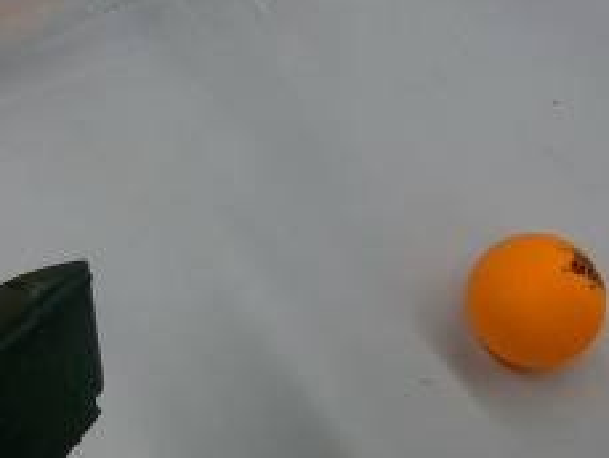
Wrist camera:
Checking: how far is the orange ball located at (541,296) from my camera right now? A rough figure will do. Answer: Around 6 inches.
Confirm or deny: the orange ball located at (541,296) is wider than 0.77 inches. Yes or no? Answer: Yes.
